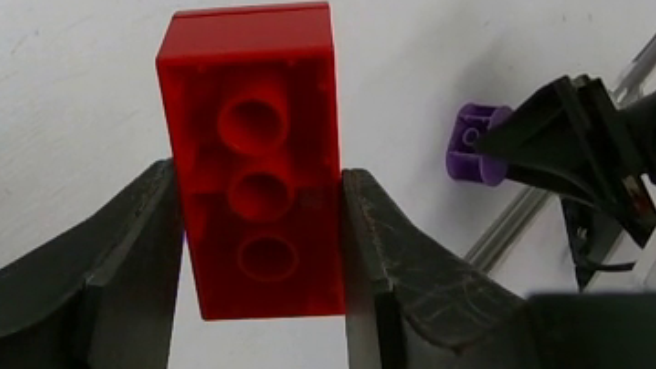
Question: The red lego at 247,75: how wide?
[A] 0.013m [B] 0.020m [C] 0.031m
Answer: C

Question: Measure the red lego at 247,75 for me, longest side.
[A] 0.299m [B] 0.066m [C] 0.141m [D] 0.031m
Answer: B

Question: Give the depth of the red lego at 247,75 relative to the camera.
[A] 0.195m [B] 0.130m
Answer: B

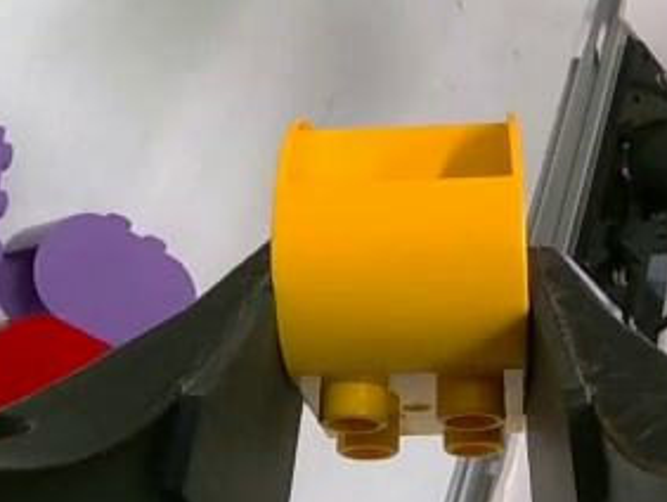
Question: The yellow block at 400,242: how wide?
[A] 0.032m [B] 0.047m [C] 0.069m
Answer: A

Question: Give the depth of the yellow block at 400,242 relative to the camera.
[A] 0.056m [B] 0.117m [C] 0.027m [D] 0.243m
Answer: B

